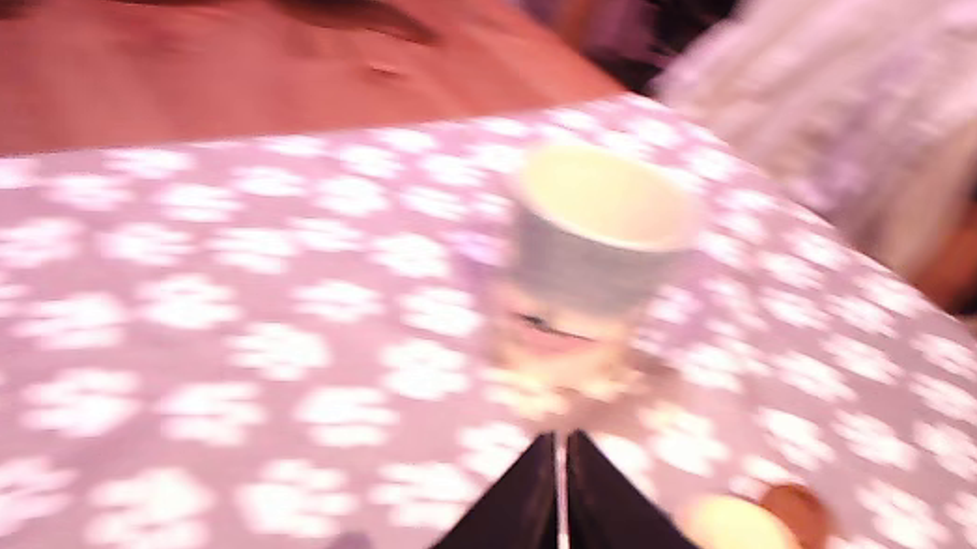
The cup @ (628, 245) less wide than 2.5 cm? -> no
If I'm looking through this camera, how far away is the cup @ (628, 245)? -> 0.316 m
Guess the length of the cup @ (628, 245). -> 0.107 m
